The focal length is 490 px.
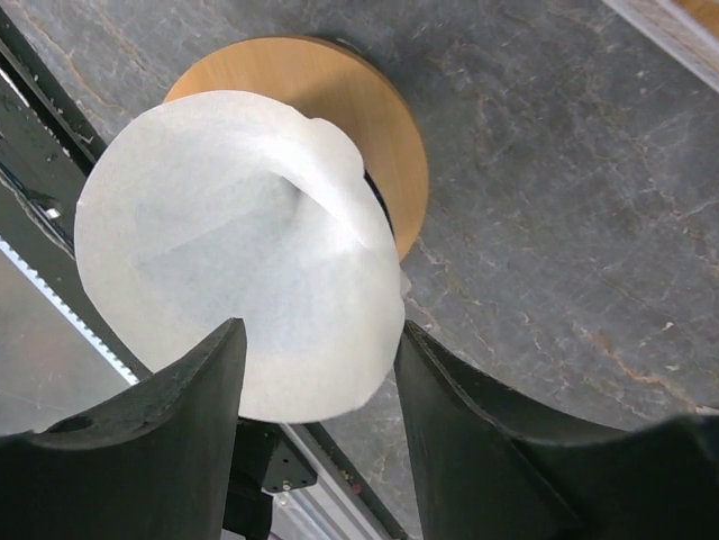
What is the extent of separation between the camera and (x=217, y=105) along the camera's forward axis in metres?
0.119

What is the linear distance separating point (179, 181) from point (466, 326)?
12.27 inches

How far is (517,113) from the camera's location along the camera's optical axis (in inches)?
12.54

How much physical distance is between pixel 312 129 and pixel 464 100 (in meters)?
0.227

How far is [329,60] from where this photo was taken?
175 mm

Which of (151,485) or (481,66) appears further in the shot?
(481,66)

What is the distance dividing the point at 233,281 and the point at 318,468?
1.367ft

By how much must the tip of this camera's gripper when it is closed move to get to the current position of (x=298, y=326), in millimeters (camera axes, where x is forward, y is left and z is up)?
(35, 11, -4)

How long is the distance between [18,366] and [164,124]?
50.3cm

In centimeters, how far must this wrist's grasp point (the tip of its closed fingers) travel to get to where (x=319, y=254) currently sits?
5.1

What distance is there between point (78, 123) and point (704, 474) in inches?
16.16

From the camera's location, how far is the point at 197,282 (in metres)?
0.180

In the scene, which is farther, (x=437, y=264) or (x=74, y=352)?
(x=74, y=352)

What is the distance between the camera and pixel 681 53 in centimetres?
29.0

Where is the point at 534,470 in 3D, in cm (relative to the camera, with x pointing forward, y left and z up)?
(5.4, -1.9, -2.2)

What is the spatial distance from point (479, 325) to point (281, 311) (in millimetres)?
264

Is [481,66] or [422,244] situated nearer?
[481,66]

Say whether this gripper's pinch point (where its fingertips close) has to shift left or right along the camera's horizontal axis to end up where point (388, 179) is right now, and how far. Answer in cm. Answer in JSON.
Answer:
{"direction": "right", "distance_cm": 2.4}

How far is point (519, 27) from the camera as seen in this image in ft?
0.958

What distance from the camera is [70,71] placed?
324 millimetres

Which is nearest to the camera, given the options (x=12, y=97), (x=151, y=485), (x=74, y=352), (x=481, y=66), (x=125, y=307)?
(x=151, y=485)

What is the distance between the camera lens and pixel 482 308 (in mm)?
405

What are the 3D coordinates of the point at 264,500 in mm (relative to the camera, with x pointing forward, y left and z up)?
(412, 82, -199)

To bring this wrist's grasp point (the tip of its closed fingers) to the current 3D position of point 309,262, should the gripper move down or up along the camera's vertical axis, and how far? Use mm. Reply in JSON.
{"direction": "up", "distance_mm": 21}

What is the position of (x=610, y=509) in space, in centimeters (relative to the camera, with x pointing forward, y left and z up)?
(4.6, -2.3, -2.2)

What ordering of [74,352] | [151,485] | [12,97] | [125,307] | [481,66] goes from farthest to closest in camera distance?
[74,352]
[12,97]
[481,66]
[125,307]
[151,485]

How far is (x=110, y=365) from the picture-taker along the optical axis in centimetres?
47.7
